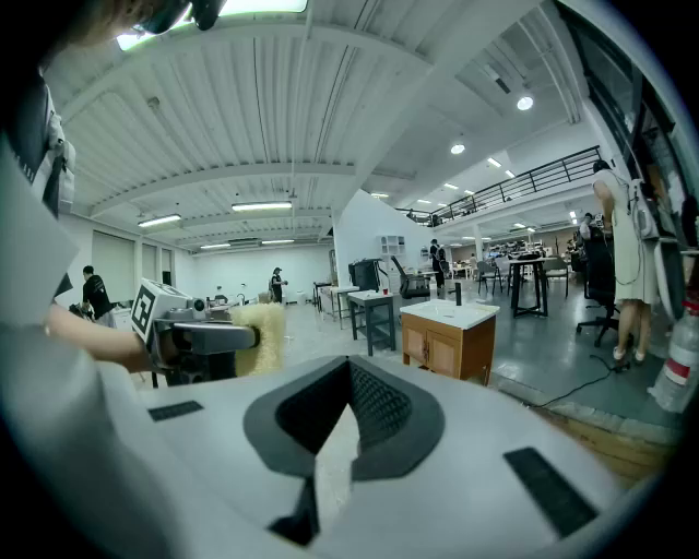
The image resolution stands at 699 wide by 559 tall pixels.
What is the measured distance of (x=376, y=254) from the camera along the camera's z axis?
4.92 metres

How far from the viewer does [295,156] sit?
2107 mm

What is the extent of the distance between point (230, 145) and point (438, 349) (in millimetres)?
3177

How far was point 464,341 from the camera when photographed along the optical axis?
0.76 m

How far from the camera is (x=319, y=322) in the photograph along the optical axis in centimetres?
378.2

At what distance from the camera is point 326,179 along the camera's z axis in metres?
2.94

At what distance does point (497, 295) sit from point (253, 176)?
530.3cm

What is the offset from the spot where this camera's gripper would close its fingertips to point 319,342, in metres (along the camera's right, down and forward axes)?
(-0.517, 1.113, 2.591)

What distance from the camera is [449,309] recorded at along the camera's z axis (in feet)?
3.80

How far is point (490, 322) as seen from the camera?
2.752 ft

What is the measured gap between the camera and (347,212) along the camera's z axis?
444.2 centimetres

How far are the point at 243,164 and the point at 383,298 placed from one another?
2920 millimetres

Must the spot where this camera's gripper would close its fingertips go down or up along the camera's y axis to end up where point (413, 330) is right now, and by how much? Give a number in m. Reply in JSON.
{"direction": "down", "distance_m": 0.375}

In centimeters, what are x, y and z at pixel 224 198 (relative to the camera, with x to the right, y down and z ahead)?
(-267.4, -164.5, 281.3)

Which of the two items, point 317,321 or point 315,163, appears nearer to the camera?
point 315,163

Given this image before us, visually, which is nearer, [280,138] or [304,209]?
[280,138]

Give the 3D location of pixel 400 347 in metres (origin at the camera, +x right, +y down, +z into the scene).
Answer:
(0.731, 1.053, 2.203)

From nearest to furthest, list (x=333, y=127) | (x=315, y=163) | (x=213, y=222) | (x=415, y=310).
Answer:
(x=415, y=310) < (x=333, y=127) < (x=315, y=163) < (x=213, y=222)

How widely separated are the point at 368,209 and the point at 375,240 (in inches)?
40.22

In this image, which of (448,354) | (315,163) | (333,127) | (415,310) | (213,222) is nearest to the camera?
(448,354)

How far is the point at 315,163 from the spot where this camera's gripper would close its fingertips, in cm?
294.5

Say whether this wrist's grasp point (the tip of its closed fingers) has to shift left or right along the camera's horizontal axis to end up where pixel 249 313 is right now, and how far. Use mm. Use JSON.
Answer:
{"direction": "left", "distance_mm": 108}

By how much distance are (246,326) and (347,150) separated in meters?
2.76

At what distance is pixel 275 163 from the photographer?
213.9cm

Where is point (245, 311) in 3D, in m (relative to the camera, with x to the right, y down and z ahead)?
(-0.121, 0.043, 0.170)

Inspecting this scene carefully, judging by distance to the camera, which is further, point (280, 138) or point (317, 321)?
point (317, 321)

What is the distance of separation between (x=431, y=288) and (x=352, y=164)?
2.40 meters
